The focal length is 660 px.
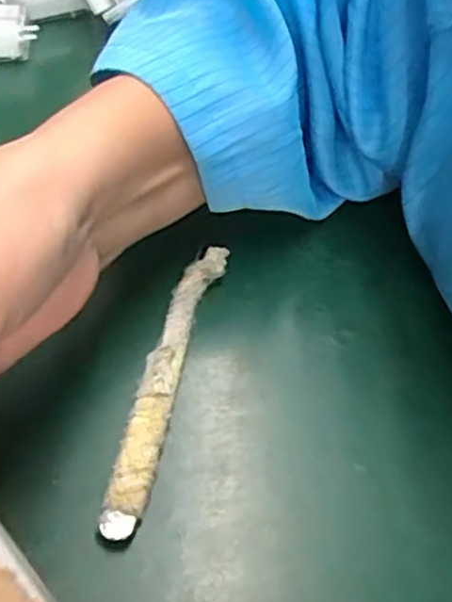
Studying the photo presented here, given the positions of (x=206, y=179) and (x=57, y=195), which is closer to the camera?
(x=57, y=195)

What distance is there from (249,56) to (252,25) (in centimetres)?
1.2

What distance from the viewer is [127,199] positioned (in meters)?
0.216

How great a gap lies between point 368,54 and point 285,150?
0.047 m

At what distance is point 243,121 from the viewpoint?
23.8 centimetres

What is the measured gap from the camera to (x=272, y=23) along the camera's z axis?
0.807 ft

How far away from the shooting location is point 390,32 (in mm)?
243

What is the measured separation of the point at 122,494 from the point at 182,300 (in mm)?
83

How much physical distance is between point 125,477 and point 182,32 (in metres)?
0.173

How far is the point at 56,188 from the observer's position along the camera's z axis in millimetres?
182

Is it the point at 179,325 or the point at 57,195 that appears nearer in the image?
the point at 57,195

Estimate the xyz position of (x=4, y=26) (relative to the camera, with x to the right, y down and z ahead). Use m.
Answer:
(-0.129, -0.159, 0.375)

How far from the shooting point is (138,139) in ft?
0.697

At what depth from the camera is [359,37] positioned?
0.250 metres

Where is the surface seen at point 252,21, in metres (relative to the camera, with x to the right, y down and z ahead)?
(0.010, -0.106, 0.252)

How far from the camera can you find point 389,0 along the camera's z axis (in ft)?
0.775

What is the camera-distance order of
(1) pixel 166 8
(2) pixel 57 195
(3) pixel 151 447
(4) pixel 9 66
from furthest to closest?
1. (4) pixel 9 66
2. (1) pixel 166 8
3. (3) pixel 151 447
4. (2) pixel 57 195

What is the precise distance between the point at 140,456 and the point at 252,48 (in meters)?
0.155

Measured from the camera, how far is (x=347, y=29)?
250 mm

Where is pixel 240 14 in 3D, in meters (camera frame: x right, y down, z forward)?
(0.005, -0.110, 0.255)

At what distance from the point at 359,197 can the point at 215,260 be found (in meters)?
0.078

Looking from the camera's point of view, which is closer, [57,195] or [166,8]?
[57,195]

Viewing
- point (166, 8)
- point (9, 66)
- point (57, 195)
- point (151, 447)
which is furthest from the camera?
point (9, 66)
